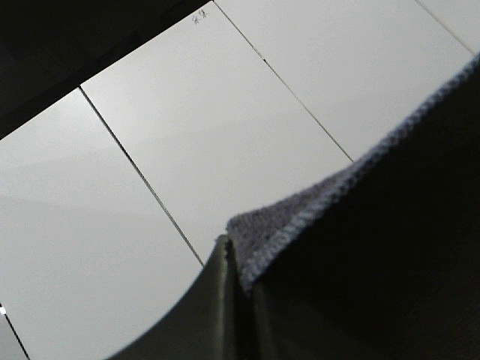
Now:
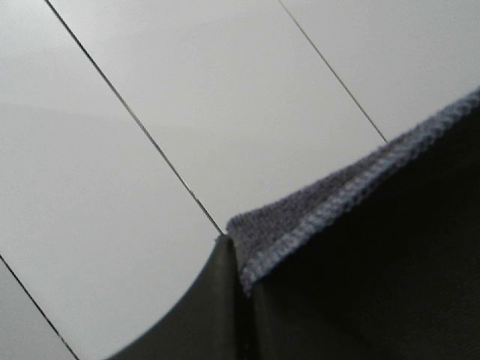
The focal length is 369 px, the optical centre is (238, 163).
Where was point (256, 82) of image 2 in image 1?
[280, 175]
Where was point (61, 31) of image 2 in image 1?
[105, 133]
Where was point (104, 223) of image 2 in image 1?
[130, 317]
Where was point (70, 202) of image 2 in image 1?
[98, 294]
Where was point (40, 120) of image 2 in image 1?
[78, 213]
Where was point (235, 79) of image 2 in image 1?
[260, 173]
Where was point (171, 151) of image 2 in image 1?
[198, 243]
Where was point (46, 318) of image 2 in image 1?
out of view
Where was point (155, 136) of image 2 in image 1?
[184, 227]
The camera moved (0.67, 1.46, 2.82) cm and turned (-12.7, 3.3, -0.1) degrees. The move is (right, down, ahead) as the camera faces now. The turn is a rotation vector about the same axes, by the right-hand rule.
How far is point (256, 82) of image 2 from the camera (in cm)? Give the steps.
In image 1: (280, 175)
Lens distortion: small
Corrected for the turn = (280, 175) rotated by (12.7, -3.3, 0.1) degrees = (259, 93)
Disparity in y = 93 - 82 = 11 px
Pixels from centre = 93 - 163 = -70 px
Depth = (focal length * move down - pixels from centre * move ahead) / disparity = (369 * 1.46 - (-70) * 2.82) / 11 = (538.74 - (-197.4)) / 11 = 736.14 / 11 = 66.9 cm
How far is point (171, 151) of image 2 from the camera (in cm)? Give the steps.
In image 1: (198, 243)
Lens distortion: small
Corrected for the turn = (198, 243) rotated by (12.7, -3.3, 0.1) degrees = (177, 160)
Disparity in y = 160 - 151 = 9 px, too small to triangulate
Estimated depth ≈ 65.4 cm
